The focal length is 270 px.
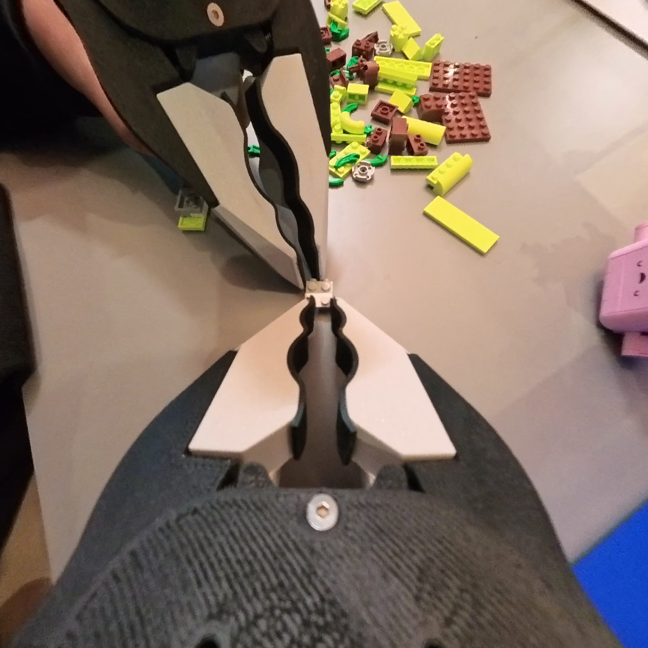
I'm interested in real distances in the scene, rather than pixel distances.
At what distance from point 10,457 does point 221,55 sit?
0.790ft

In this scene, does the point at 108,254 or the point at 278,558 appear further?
the point at 108,254

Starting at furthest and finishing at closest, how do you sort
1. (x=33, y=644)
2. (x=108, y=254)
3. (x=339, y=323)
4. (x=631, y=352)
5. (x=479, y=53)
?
(x=479, y=53) > (x=108, y=254) > (x=631, y=352) > (x=339, y=323) > (x=33, y=644)

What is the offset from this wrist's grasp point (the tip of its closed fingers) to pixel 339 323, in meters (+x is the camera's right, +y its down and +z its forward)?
(0.007, 0.014, -0.033)

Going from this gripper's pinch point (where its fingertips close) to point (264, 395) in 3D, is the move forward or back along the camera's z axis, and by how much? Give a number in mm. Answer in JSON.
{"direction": "back", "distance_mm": 74}

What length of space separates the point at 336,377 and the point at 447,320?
7.4cm

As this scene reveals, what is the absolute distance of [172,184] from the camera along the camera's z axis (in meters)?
0.194

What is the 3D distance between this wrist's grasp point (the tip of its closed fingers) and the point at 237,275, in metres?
0.060

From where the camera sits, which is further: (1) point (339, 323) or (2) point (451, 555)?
(1) point (339, 323)

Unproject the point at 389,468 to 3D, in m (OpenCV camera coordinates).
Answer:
(0.014, 0.032, 0.060)

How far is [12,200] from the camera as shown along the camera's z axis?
191mm

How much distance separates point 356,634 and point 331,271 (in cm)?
15.4

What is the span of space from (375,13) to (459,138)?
17.0 cm

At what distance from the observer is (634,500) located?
0.130 meters

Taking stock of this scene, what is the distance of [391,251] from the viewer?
0.176 metres

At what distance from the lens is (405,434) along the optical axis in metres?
0.068

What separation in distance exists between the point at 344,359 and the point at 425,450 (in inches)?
1.88

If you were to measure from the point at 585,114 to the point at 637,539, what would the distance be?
28.0 centimetres

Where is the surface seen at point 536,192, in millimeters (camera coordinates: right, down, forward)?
(147, -91, 188)

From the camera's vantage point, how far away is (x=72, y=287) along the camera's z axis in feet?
0.558

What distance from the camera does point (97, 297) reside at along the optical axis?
0.168 m

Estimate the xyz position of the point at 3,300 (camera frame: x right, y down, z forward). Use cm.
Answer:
(-18.8, -1.4, 16.0)

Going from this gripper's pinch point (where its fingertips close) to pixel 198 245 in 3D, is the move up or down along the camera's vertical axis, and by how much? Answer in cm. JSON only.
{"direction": "up", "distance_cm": 3.7}

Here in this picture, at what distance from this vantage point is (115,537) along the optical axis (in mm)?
50

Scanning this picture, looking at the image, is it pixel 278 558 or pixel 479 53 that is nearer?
pixel 278 558

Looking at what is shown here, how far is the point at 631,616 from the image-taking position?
0.372ft

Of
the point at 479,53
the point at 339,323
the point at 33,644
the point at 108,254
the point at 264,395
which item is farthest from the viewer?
the point at 479,53
